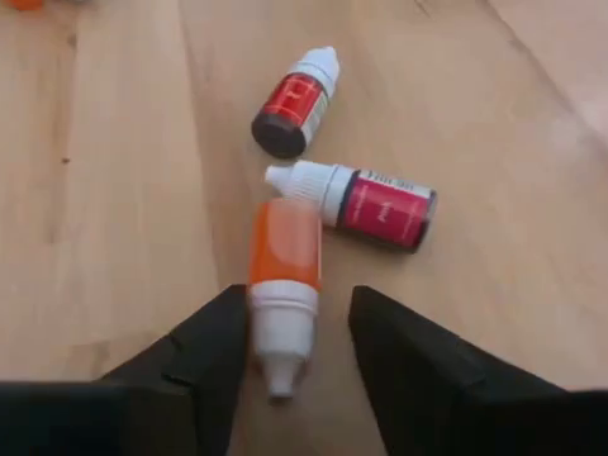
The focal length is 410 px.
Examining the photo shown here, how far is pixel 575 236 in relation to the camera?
0.12m

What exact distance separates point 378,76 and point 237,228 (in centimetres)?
8.1

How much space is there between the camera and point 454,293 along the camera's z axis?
11.2cm

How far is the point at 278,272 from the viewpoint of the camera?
9.4 centimetres

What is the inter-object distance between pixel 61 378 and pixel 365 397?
0.07 metres

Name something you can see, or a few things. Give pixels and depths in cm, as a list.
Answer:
- orange vial (283, 259): 9.6 cm
- pink-labelled vial (375, 202): 10.8 cm
- red vial (295, 104): 12.4 cm

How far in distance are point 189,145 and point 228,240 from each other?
3.9cm

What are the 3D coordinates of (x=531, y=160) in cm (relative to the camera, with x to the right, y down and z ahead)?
(7.2, -2.1, 13.6)

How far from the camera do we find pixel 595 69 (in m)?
0.16

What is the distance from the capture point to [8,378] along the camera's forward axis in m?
0.10

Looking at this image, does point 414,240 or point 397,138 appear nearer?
point 414,240

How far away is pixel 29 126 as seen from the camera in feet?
0.45

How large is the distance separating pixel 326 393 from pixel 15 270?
0.09 m

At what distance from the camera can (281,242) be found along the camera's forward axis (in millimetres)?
98

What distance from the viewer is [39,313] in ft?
0.34

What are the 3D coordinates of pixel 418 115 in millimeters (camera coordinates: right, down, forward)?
(39, -38, 145)

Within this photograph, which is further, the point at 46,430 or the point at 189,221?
the point at 189,221

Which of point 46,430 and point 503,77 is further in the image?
point 503,77
